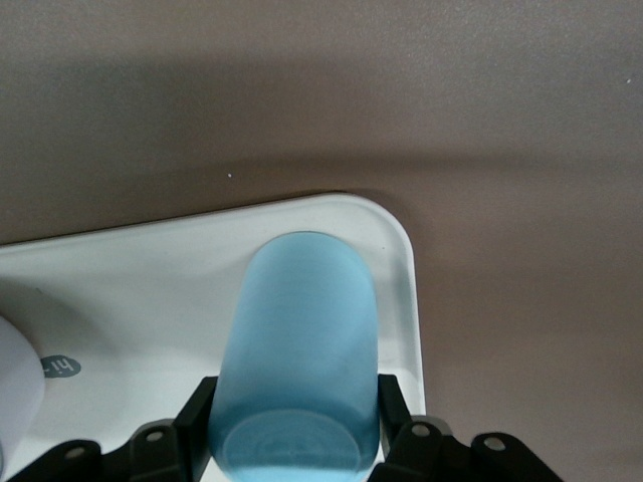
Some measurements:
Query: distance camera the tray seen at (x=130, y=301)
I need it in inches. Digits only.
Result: 7.8
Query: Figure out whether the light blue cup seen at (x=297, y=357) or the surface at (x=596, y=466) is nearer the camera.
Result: light blue cup seen at (x=297, y=357)
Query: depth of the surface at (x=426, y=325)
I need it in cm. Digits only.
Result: 20.4
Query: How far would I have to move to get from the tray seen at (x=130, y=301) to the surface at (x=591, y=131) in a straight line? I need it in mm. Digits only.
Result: 227
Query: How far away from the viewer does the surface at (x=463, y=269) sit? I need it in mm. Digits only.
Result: 189
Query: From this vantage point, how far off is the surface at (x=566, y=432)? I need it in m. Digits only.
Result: 0.237
